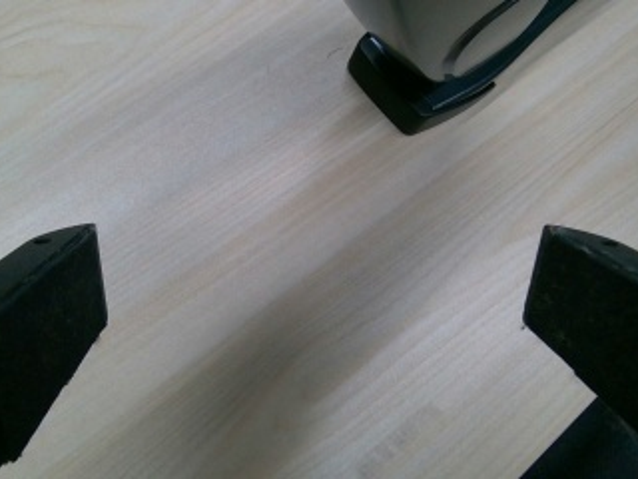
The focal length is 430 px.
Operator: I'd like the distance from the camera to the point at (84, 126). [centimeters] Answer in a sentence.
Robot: From where the picture was taken, the point at (84, 126) is about 16.6 cm away.
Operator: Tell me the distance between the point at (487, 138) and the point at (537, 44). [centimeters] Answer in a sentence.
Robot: The actual distance between the point at (487, 138) and the point at (537, 44) is close to 6.1 cm.
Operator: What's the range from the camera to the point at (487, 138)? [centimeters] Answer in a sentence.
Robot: The depth of the point at (487, 138) is 19.9 cm.
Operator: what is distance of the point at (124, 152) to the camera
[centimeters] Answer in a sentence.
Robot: The depth of the point at (124, 152) is 16.7 cm.
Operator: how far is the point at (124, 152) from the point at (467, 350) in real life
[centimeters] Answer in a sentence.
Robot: Measured point to point, the point at (467, 350) and the point at (124, 152) are 15.6 cm apart.
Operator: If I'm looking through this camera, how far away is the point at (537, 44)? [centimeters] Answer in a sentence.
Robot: The distance between the lens and the point at (537, 44) is 21.8 cm.
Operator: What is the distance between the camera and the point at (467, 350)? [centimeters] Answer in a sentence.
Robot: From the viewpoint of this photo, the point at (467, 350) is 17.4 cm away.
